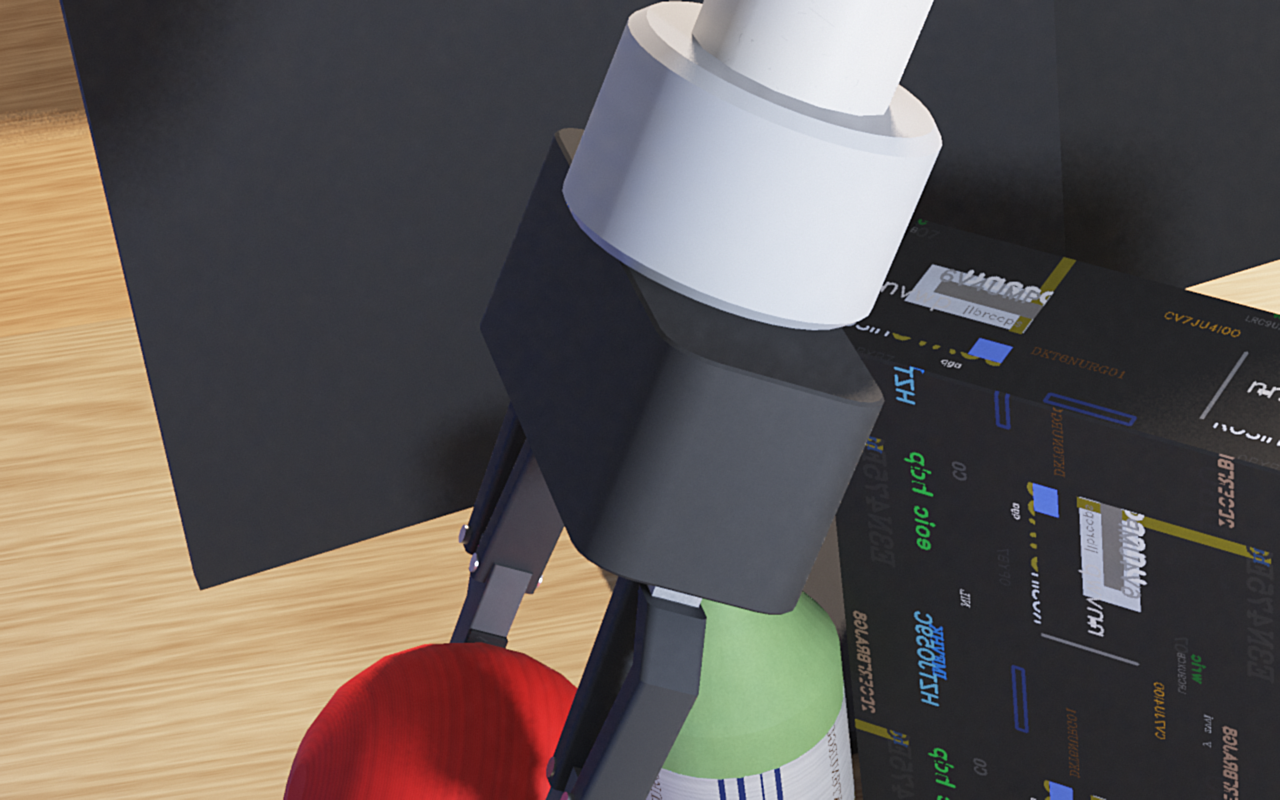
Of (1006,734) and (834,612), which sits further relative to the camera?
(834,612)

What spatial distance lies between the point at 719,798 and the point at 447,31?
0.754ft

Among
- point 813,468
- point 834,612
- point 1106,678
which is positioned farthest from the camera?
point 834,612

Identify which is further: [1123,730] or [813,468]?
[1123,730]

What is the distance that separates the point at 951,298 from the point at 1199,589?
10.2 centimetres

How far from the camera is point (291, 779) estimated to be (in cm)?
92.9

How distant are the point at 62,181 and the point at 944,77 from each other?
192.6cm

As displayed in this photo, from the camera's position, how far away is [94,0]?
3.721ft

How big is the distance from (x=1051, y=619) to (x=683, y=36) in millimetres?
308

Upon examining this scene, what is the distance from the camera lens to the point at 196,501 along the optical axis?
1.251 metres

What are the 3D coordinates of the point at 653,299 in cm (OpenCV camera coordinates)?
(0.3, -2.1, 84.9)

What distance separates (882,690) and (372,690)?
29.1cm

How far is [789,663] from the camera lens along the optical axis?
1148 millimetres

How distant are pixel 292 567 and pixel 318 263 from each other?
201 mm

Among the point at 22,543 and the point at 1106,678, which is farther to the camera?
the point at 22,543

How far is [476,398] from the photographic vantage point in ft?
4.144

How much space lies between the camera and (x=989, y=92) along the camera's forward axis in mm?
1224

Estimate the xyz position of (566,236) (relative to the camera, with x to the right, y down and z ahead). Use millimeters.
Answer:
(-16, -36, 904)

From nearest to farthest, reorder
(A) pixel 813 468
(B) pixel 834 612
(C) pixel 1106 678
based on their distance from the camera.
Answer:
(A) pixel 813 468, (C) pixel 1106 678, (B) pixel 834 612

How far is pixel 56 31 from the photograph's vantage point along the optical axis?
3.220 meters

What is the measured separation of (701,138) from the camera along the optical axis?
0.848 m

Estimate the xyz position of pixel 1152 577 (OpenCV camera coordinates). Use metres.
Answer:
(0.135, 0.047, 1.093)

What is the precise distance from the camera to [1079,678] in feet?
3.715
